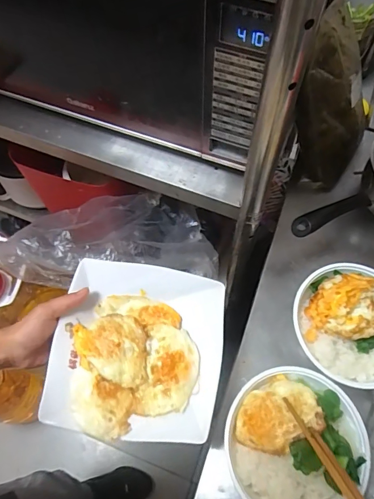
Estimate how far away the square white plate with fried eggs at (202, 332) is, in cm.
47.7
